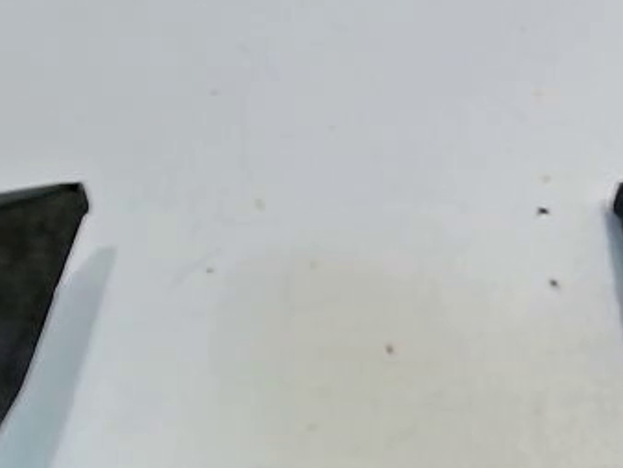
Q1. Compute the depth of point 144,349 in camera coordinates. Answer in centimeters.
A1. 10.7

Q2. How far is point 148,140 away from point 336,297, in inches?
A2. 2.5

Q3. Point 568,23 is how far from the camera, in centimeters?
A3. 12.1

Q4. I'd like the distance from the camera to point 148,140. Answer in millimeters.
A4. 133

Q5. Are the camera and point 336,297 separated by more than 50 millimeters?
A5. yes

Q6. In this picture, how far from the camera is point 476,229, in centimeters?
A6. 10.3

